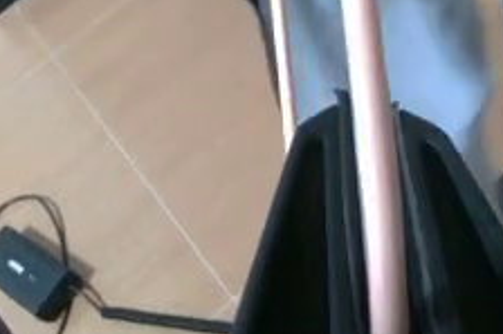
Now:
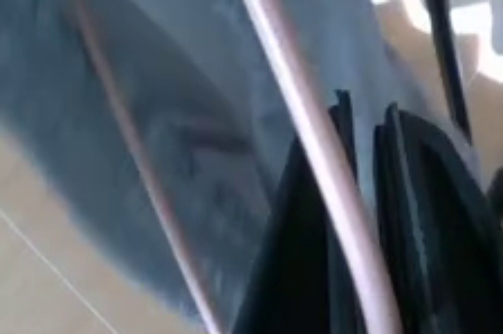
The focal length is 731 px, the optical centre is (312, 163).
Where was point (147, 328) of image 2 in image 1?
[204, 221]
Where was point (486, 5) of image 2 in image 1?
out of view
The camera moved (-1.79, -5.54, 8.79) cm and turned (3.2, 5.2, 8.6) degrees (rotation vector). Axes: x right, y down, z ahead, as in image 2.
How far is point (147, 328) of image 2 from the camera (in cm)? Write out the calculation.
In image 1: (204, 221)
Lens distortion: small
Without the rotation = (204, 221) rotated by (-3.2, -5.2, -8.6) degrees = (148, 285)
Parallax in y = 285 - 328 = -43 px
Pixels from centre = 285 - 163 = 122 px
Depth = (focal length · move down - pixels from centre · move ahead) / parallax = (731 · (-5.54) - 122 · 8.79) / (-43) = (-4049.74 - 1072.38) / (-43) = -5122.12 / (-43) = 119.1 cm
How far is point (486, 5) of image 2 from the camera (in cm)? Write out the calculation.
In image 1: out of view, so can't triangulate
Depth ≈ 108.3 cm
